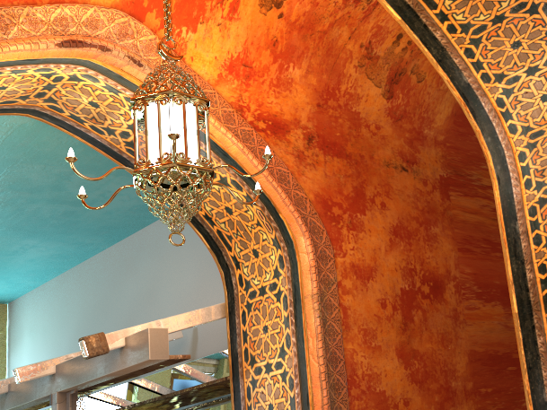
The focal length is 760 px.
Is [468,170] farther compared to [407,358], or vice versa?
[468,170]

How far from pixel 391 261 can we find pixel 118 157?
257 cm

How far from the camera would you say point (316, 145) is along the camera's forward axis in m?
7.08

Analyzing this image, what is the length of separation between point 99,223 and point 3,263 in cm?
194

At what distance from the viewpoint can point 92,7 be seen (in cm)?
588

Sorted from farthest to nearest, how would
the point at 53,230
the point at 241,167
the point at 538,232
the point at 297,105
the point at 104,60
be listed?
the point at 53,230 → the point at 297,105 → the point at 241,167 → the point at 104,60 → the point at 538,232

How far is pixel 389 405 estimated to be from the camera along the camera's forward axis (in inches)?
262

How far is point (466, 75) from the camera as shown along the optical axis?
16.1 feet

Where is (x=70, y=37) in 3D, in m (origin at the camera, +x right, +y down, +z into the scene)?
(-1.35, -1.14, 5.81)

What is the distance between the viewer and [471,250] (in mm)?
8019

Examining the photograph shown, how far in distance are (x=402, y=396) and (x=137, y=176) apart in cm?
332

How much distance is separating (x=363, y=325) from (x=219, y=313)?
4.70 ft

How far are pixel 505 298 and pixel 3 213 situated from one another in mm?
5541

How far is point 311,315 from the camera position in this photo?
6.40m

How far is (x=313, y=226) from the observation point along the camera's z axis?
22.1 feet

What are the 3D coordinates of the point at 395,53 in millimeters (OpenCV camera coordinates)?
(1149, -1474, 7437)

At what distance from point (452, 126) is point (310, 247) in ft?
8.52

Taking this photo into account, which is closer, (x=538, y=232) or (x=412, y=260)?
(x=538, y=232)

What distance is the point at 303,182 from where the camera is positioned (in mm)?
6851

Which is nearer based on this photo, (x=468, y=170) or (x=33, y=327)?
(x=468, y=170)

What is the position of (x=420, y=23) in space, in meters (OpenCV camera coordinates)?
(0.90, -1.15, 4.84)

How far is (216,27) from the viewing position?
6.46 m

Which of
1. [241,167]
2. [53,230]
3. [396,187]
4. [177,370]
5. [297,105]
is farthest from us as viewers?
[53,230]
